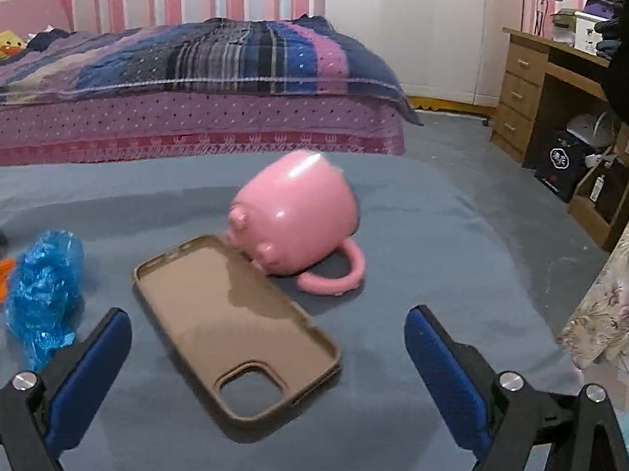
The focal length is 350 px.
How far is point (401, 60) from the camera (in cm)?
215.1
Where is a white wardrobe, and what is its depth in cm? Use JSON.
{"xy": [429, 4], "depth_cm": 190.5}
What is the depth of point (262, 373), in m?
0.180
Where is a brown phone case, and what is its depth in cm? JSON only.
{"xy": [225, 318], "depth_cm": 21.3}
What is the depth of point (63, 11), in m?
2.401
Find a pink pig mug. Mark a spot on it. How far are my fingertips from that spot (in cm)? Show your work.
Where the fingertips would meet: pixel (269, 304), depth ≈ 12.9 cm
Pink pig mug: pixel (298, 211), depth ≈ 22.1 cm
Forward = object depth − fingertip depth = 22.1 − 12.9 = 9.2 cm
Right of the fingertips ≈ 1.9 cm
Down from the fingertips ≈ -3.5 cm
Total distance = √(forward² + right² + down²) = √(9.2² + 1.9² + (-3.5)²) = 10.0 cm
